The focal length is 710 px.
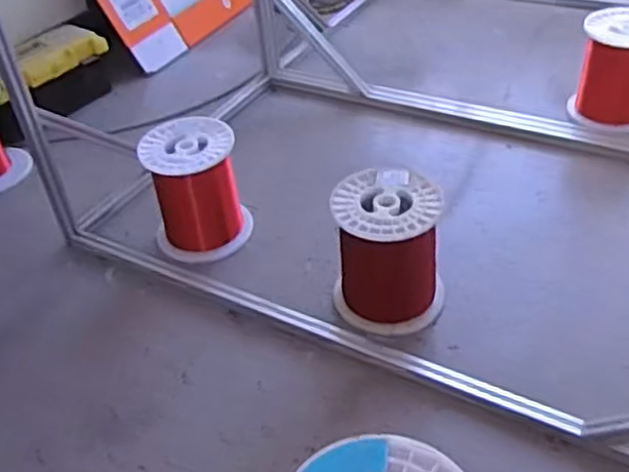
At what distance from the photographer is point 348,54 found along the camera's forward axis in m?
2.03

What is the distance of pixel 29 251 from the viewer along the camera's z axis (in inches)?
60.80

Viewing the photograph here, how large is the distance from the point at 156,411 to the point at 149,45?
1.32m

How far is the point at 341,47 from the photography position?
205.0cm

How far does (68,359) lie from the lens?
1312 millimetres

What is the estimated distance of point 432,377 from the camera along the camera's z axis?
1.22 m

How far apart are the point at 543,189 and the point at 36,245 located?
112.5 centimetres

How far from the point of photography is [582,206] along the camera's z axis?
5.108ft

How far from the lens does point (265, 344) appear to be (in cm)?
129.2

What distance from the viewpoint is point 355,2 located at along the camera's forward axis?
2393mm

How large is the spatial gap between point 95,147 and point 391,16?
1.07m

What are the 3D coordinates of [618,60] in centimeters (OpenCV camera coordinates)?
(70.9, -41.3, 167.1)

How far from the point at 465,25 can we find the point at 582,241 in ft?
3.18

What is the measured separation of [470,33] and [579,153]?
695mm

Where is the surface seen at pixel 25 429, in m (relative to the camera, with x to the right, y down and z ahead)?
(-0.489, 0.325, 1.197)

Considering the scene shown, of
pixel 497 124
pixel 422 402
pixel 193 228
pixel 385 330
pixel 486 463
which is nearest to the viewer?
pixel 486 463

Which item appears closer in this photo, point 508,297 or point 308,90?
point 508,297

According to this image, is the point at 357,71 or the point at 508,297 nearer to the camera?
the point at 508,297

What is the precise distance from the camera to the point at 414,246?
1.24 meters

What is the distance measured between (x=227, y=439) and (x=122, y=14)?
4.724 ft

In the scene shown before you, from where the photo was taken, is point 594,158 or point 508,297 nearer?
point 508,297

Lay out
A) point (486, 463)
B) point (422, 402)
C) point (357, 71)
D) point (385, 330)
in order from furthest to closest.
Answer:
1. point (357, 71)
2. point (385, 330)
3. point (422, 402)
4. point (486, 463)

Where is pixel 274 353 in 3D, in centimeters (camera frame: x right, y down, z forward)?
(-7.3, 20.9, 127.4)
